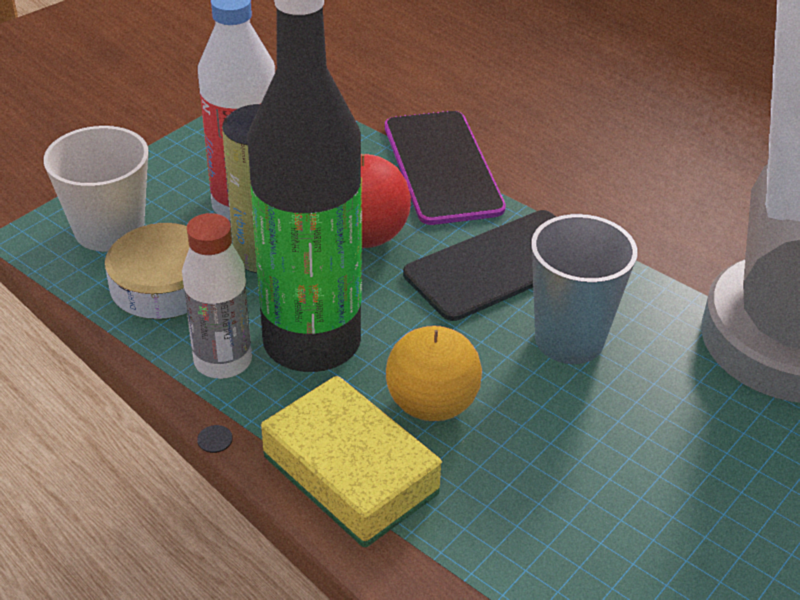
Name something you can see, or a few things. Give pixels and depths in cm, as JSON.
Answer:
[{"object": "coin", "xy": [214, 439], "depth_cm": 85.0}, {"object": "sponge", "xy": [351, 460], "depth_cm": 79.5}]

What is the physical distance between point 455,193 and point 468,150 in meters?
0.067

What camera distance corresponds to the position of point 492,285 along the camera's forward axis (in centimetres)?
96.8

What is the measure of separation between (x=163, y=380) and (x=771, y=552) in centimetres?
44.3

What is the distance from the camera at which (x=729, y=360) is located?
2.952 ft

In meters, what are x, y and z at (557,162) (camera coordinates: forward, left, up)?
(1.111, -0.145, 0.126)

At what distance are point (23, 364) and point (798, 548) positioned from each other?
148.7 centimetres

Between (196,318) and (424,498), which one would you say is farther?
(196,318)

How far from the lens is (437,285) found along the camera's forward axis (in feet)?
3.172

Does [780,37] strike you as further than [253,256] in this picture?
No

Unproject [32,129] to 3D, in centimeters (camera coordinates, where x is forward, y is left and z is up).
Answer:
(113.2, 34.4, 16.0)

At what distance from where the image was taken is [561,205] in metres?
1.063

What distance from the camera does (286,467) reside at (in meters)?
0.819

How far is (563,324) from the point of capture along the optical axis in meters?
0.884

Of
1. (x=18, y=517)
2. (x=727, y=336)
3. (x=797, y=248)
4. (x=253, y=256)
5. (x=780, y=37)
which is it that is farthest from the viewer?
(x=18, y=517)

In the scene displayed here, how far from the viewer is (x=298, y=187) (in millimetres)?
789

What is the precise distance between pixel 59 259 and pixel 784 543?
0.600 metres

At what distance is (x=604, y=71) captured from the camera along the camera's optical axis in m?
1.231
